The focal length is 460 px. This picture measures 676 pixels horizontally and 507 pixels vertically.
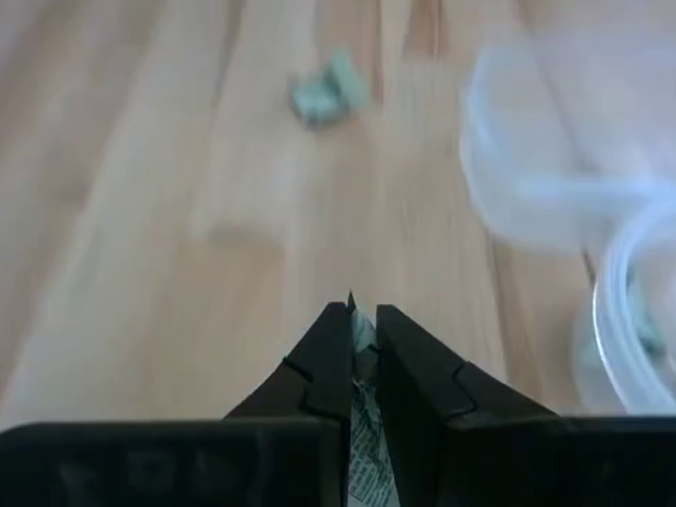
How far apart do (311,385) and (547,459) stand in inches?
1.42

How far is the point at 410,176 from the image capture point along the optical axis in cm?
22.2

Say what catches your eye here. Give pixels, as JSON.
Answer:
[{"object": "paper", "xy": [362, 331]}]

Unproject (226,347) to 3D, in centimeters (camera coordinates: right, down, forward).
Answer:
(-4.1, 3.5, 16.8)

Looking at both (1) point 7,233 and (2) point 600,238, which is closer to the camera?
(1) point 7,233

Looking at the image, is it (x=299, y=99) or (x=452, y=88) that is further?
(x=452, y=88)

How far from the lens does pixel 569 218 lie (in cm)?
21.7

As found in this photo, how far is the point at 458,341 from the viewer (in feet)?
0.585

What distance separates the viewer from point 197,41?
26.5cm

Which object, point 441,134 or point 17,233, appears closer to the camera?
point 17,233

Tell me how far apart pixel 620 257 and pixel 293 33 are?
0.221 meters

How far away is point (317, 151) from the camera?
0.225 meters

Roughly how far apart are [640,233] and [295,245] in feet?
0.416

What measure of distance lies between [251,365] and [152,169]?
106mm

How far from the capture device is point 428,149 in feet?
0.764

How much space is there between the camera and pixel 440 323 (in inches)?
7.17

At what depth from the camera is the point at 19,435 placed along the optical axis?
3.5cm

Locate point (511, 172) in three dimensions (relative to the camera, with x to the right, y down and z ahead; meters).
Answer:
(0.087, -0.040, 0.230)
